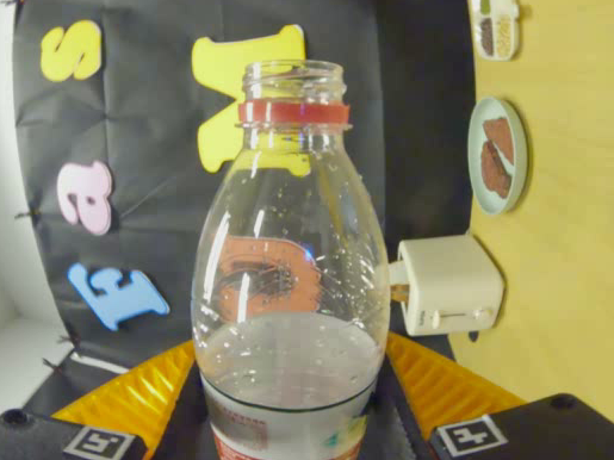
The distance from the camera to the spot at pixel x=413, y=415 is 9.1 cm.
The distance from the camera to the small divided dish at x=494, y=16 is 49.3 cm.
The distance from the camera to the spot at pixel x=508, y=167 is 56.3 cm.
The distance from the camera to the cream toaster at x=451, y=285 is 57.7 cm.
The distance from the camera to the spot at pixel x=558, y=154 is 42.2 cm.
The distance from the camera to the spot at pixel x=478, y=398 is 9.3 cm.
